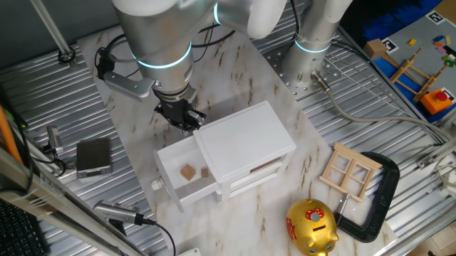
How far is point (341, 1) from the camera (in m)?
0.89
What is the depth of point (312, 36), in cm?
102.3
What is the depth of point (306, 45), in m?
1.06
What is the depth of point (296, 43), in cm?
109.2
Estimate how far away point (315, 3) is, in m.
0.93
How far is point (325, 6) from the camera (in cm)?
90.9
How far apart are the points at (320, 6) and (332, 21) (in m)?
0.07
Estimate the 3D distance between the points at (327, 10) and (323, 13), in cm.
2.3
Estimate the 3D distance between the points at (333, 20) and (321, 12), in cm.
5.4
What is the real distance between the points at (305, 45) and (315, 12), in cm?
13.2
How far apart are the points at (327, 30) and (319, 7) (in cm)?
9.3
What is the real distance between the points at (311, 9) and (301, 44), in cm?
13.4
